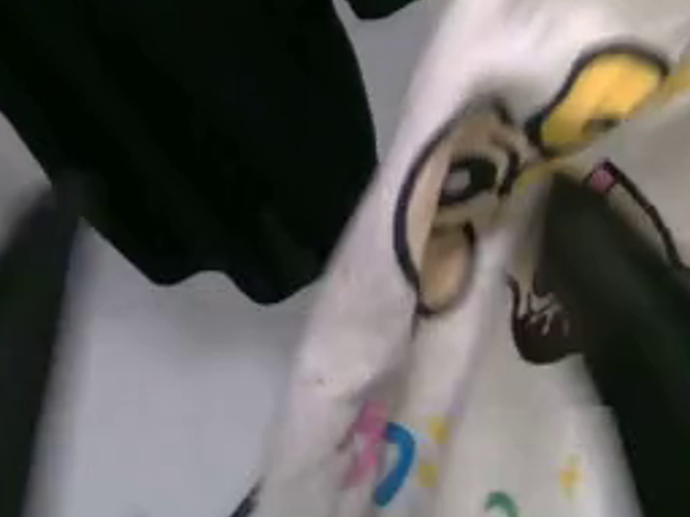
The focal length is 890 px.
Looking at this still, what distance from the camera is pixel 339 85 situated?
713 millimetres

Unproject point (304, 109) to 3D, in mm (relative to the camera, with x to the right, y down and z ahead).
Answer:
(-35, -123, 722)

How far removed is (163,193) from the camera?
2.700 ft

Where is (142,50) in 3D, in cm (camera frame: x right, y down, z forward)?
(-16.1, -16.5, 67.2)

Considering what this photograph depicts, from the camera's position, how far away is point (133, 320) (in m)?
1.453

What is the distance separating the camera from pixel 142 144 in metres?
0.761

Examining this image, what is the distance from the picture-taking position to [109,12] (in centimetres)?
63.9

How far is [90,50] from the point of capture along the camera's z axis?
0.674 meters

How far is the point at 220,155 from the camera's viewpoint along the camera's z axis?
0.782m

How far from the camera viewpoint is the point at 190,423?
131.6 cm

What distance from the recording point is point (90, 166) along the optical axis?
0.783 metres
